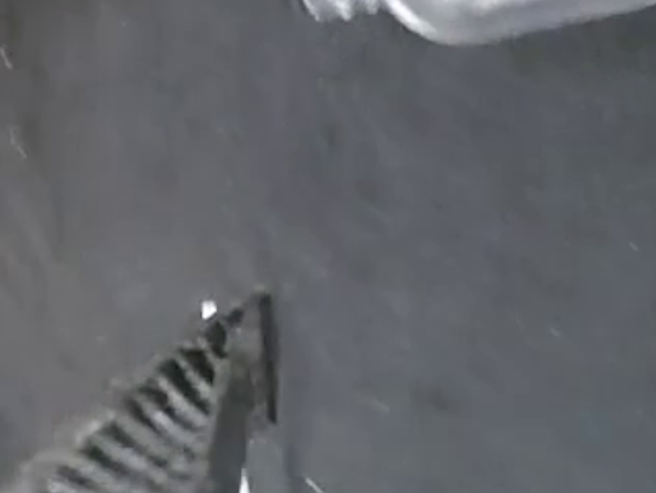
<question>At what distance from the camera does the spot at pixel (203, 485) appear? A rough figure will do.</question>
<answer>~4 inches</answer>
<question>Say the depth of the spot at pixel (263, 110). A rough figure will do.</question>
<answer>~8 inches</answer>
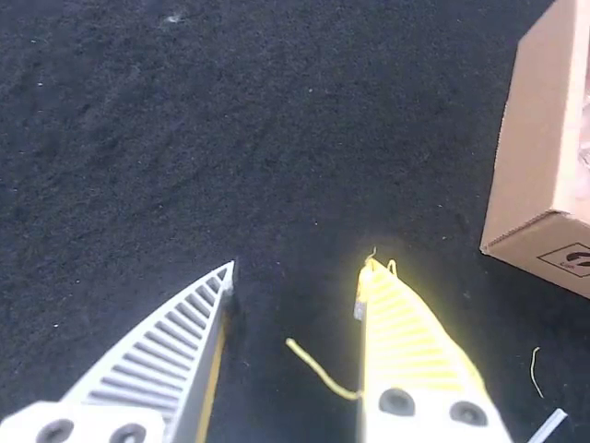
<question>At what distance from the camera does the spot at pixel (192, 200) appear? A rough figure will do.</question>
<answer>~8 inches</answer>
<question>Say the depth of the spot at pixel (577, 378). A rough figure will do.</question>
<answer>~7 inches</answer>
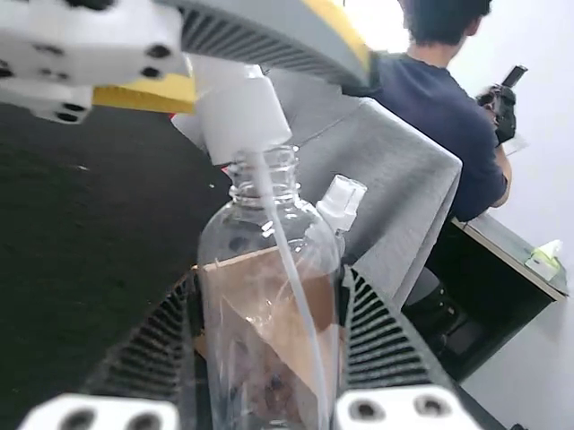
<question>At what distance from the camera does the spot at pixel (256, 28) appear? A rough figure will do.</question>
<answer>~3 inches</answer>
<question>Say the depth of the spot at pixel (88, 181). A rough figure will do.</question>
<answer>~15 inches</answer>
